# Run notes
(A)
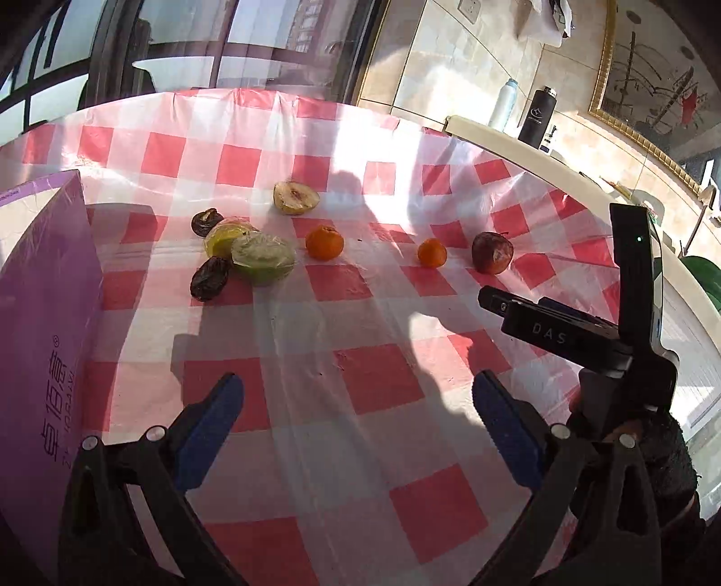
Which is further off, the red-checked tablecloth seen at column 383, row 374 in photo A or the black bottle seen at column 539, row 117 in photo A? The black bottle
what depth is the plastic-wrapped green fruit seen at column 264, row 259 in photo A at 22.1 cm
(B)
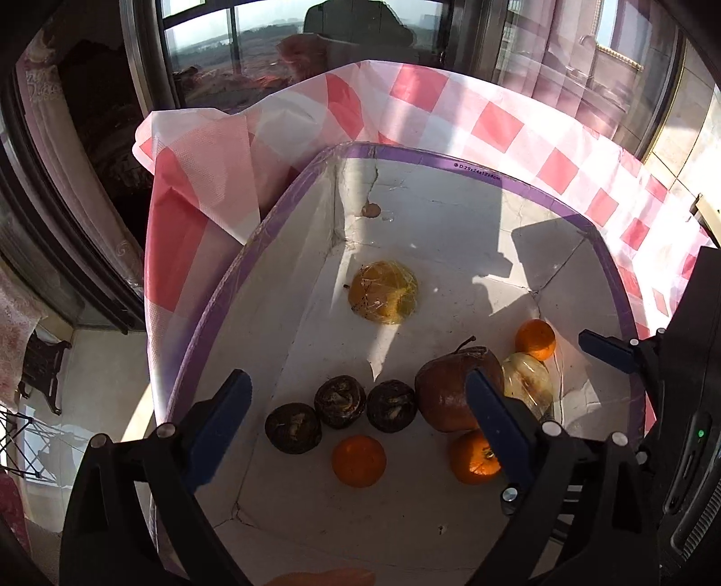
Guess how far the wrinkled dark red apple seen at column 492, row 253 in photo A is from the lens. 35.3 cm
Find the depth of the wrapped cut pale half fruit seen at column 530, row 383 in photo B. 19.3 cm
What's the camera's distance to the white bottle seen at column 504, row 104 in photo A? 53.5 cm
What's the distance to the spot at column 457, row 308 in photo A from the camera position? 29.8 cm
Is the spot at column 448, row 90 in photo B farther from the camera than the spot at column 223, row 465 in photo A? Yes
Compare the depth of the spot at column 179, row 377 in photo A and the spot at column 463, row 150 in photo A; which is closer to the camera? The spot at column 179, row 377 in photo A
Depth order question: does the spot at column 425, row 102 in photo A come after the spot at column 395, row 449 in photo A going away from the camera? Yes
